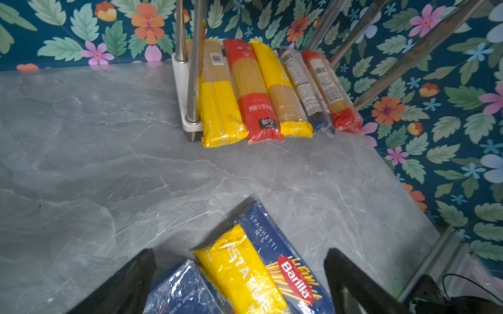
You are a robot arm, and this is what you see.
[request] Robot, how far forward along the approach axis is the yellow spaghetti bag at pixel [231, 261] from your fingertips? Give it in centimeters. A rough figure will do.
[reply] around 12 centimeters
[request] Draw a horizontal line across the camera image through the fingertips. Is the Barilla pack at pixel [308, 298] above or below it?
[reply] below
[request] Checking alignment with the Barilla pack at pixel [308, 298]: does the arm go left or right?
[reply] right
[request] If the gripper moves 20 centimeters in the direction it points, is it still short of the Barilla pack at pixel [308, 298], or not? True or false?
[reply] false
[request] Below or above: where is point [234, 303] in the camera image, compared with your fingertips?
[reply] below
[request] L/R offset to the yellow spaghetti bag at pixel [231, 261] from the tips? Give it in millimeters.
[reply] 19 millimeters to the left
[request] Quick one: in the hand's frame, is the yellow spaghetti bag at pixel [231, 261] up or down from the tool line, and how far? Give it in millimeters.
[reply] 182 millimeters down
